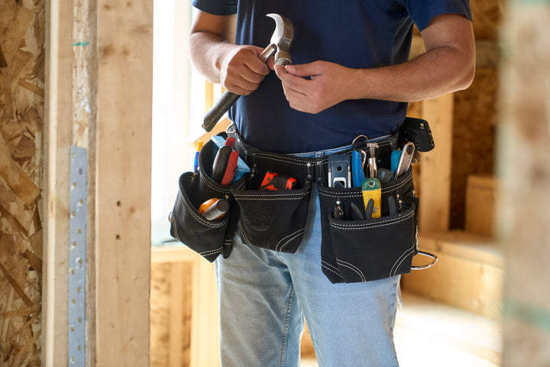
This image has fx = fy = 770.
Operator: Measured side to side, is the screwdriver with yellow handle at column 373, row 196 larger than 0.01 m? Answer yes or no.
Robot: Yes
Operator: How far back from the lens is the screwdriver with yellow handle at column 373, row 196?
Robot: Around 1.39 m
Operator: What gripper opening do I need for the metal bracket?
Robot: Around 0.03 m
